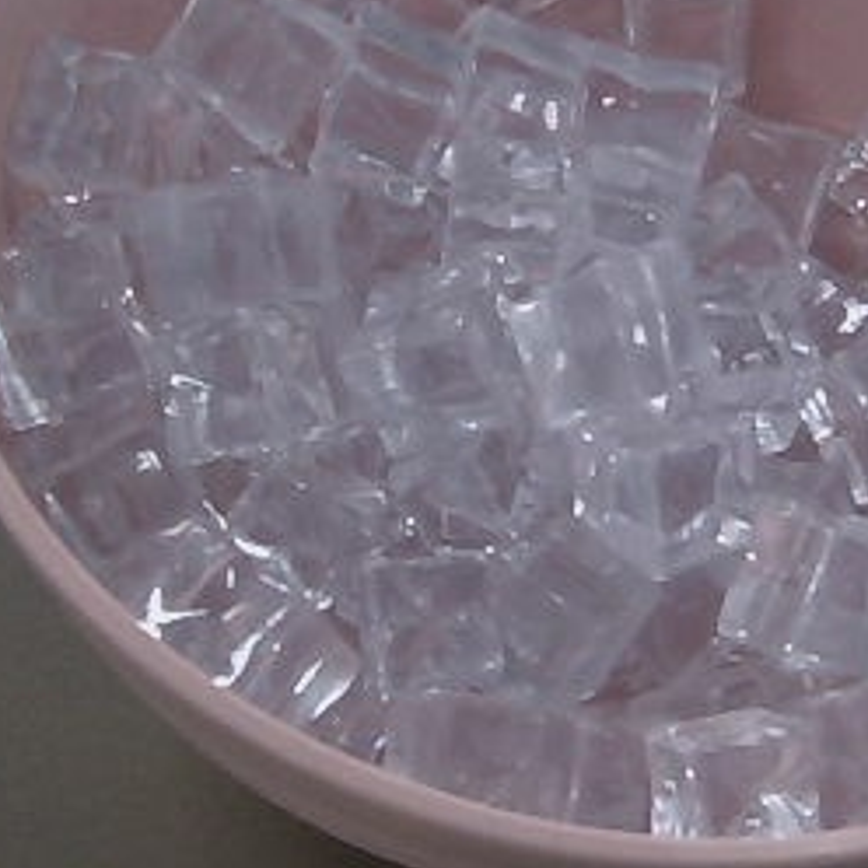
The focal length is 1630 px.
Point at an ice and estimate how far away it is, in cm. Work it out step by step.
Position in the image: (733, 771)
Endpoints: (652, 773), (820, 773)
Apparent size = 820 - 652 = 168 px
Real size ≈ 2.3 cm
Distance = focal length × real size / apparent size = 1630 × 2.3 / 168 = 22.3 cm
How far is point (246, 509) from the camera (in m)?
0.228
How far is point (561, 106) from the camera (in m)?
0.281
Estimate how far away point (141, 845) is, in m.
0.262
